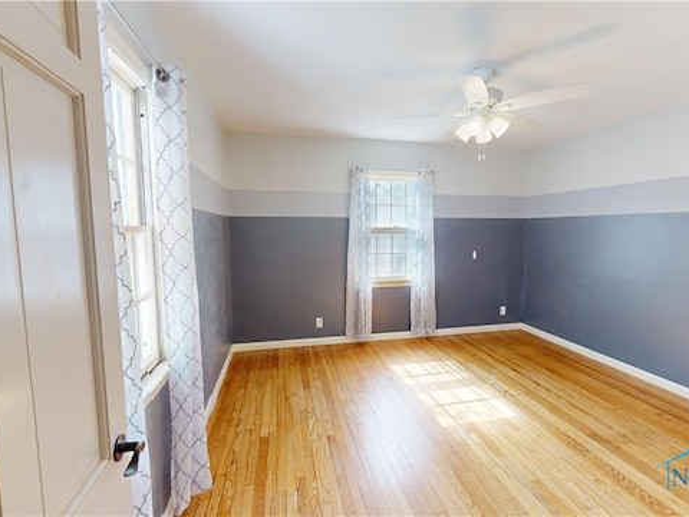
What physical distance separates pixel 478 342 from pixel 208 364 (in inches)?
115

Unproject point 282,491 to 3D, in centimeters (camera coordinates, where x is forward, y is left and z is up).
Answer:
(181, 32, -120)

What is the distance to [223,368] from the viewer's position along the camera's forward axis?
10.5ft

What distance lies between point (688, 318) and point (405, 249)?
8.52 feet

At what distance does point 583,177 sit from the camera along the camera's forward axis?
140 inches

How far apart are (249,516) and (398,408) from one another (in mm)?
1276

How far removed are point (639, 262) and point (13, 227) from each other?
3.96 meters

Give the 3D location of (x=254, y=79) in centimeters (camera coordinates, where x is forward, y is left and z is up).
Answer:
(239, 60, 121)

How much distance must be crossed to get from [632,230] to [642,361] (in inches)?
45.7

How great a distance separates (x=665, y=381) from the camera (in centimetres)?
278

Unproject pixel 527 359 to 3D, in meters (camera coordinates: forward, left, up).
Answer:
(3.45, -1.86, -1.03)

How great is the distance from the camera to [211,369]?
2685mm

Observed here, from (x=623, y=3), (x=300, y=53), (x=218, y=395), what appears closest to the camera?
(x=623, y=3)

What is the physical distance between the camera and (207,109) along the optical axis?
2.73m

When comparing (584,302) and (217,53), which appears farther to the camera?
(584,302)

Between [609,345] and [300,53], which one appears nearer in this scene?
[300,53]

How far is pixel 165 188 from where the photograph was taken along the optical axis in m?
1.63

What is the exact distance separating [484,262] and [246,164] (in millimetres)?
3051

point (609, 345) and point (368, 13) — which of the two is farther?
point (609, 345)

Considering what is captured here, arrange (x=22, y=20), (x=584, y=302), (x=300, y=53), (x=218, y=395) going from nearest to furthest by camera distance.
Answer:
(x=22, y=20), (x=300, y=53), (x=218, y=395), (x=584, y=302)

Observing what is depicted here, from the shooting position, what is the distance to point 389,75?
2.26 metres

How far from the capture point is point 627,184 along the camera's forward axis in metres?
3.10

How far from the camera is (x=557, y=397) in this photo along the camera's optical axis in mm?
2688
